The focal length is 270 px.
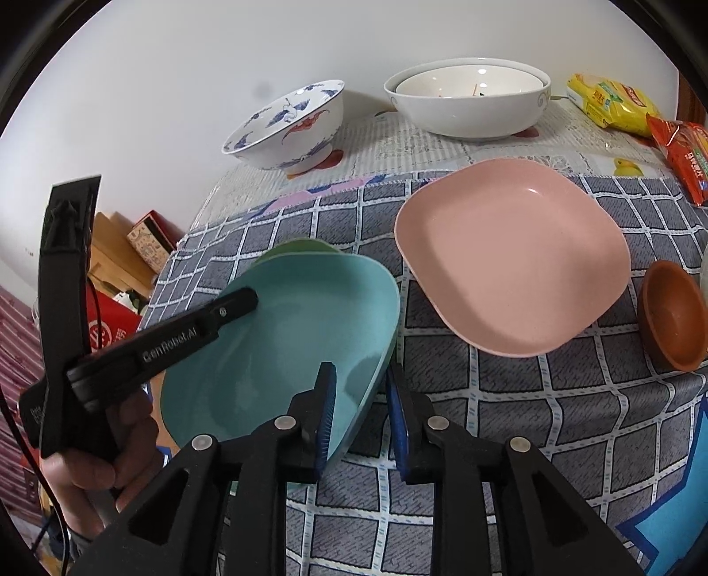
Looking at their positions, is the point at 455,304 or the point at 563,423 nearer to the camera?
the point at 563,423

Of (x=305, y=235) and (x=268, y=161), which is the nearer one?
(x=305, y=235)

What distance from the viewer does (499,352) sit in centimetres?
11.4

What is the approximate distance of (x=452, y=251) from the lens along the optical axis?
0.570 feet

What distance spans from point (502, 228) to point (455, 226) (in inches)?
1.37

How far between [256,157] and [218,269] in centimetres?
13.4

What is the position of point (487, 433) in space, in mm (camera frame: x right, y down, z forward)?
(60, 62, 108)

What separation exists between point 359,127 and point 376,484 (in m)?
0.419

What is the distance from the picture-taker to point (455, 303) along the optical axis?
15.1 centimetres

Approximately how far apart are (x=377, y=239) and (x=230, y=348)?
13.7 cm

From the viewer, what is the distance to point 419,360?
0.479ft

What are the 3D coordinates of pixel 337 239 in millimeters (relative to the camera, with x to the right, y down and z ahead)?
(-19, -53, 226)

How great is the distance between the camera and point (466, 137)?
22.4cm

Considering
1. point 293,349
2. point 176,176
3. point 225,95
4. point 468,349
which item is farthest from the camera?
point 176,176

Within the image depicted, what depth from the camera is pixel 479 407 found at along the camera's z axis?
0.387 ft

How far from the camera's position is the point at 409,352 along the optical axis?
0.151m

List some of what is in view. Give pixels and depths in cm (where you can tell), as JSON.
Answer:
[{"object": "pink plate", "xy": [513, 262], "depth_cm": 15.6}, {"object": "teal plate", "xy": [288, 350], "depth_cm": 17.1}, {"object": "green plate", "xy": [297, 248]}, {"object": "blue-crane bowl", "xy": [288, 129], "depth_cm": 23.3}]

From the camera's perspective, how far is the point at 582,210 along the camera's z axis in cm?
13.6
